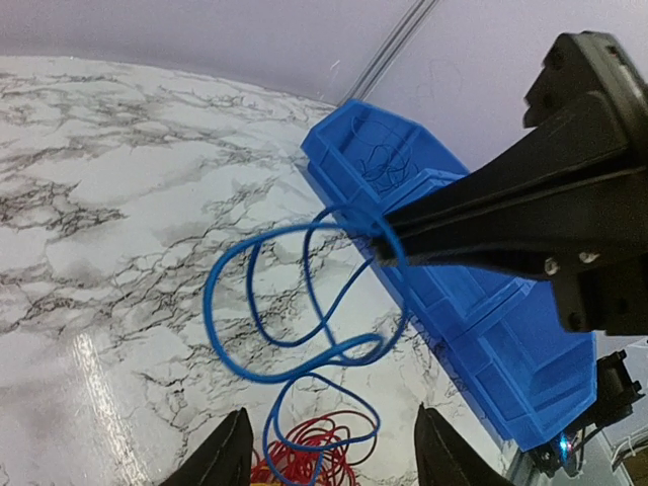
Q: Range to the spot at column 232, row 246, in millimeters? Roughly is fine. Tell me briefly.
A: It's 292 mm away.
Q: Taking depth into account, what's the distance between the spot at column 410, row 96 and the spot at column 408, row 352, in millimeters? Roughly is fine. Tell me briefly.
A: It's about 605 mm.
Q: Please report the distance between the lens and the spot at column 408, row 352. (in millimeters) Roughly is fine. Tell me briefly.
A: The camera is 327 mm from the spot at column 408, row 352.
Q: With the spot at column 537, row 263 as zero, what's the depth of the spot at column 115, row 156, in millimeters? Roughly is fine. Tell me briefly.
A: I'd say 174 mm.
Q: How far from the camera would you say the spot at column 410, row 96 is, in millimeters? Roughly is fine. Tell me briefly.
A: Looks like 714 mm.
